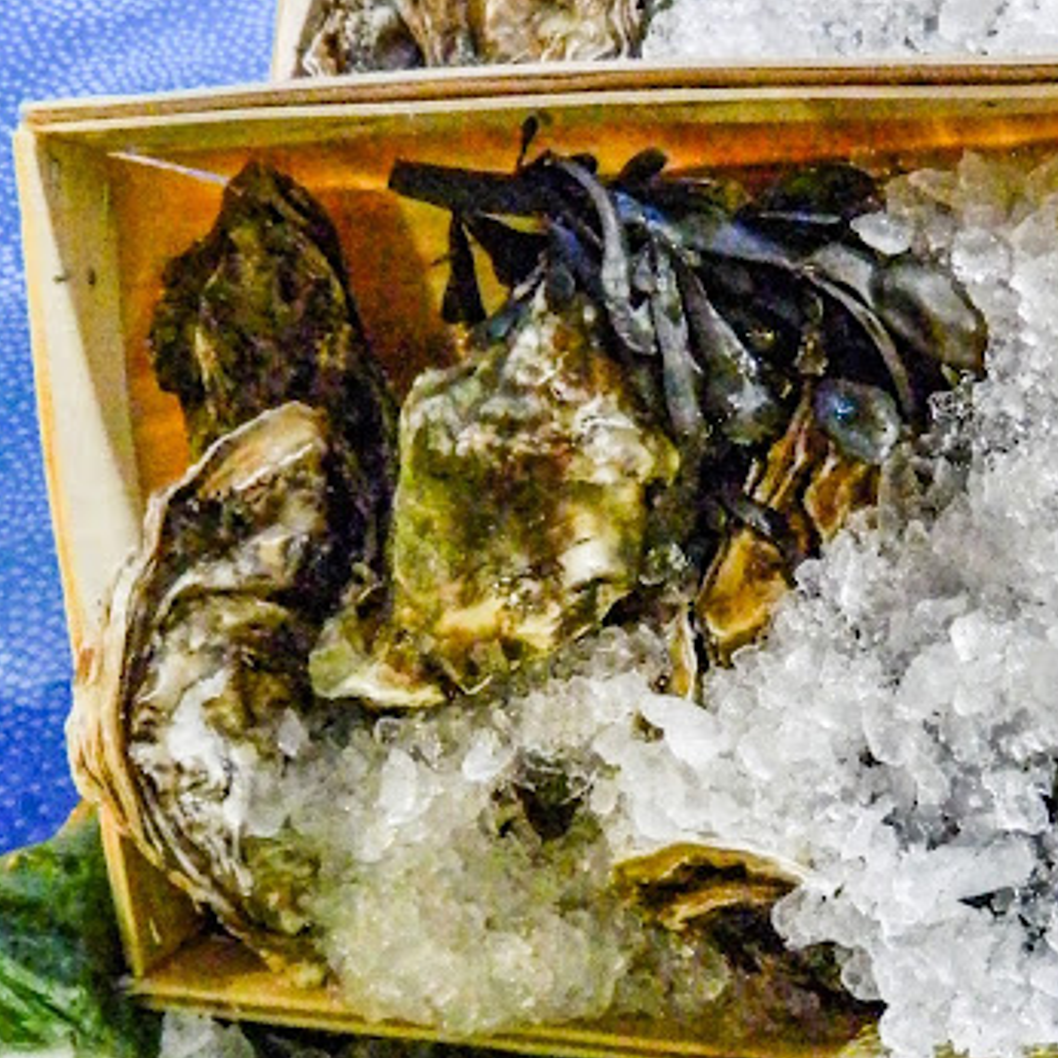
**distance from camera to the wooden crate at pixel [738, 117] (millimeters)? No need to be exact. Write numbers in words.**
four hundred fifty-two millimetres

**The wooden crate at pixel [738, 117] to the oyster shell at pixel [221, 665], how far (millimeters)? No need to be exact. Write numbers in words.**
one hundred sixty-seven millimetres

